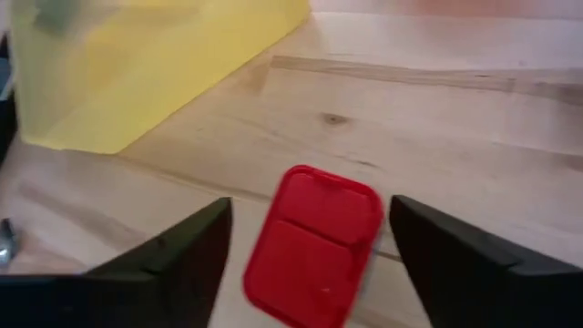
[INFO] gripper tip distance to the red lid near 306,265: 27 mm.
